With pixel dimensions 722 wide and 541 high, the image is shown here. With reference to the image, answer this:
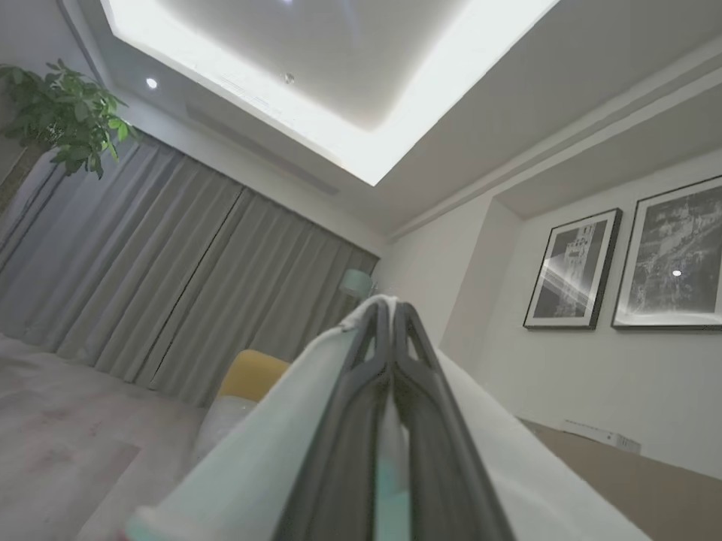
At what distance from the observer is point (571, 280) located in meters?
1.679

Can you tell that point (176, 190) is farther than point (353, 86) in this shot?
Yes

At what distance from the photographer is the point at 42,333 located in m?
3.049

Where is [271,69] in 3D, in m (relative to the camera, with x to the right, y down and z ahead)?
(-0.626, -1.424, 2.689)

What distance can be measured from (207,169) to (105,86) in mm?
1063

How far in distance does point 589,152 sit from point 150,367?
360.6 centimetres

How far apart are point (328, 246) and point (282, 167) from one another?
0.905 metres

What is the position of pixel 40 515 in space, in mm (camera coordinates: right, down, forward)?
(-1019, 780, 1146)

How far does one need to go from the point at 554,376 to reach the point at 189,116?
146.08 inches

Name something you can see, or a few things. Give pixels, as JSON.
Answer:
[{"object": "garment", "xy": [262, 457]}]

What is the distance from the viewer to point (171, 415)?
2.763m

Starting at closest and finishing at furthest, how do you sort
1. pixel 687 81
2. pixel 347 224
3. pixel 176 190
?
pixel 687 81
pixel 176 190
pixel 347 224

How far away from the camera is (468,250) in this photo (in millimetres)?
2267

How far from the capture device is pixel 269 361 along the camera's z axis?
2814 mm

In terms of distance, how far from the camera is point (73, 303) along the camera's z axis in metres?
3.155

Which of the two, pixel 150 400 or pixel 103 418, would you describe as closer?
pixel 103 418

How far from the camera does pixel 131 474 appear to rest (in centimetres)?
165.6

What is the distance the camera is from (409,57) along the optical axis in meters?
2.106
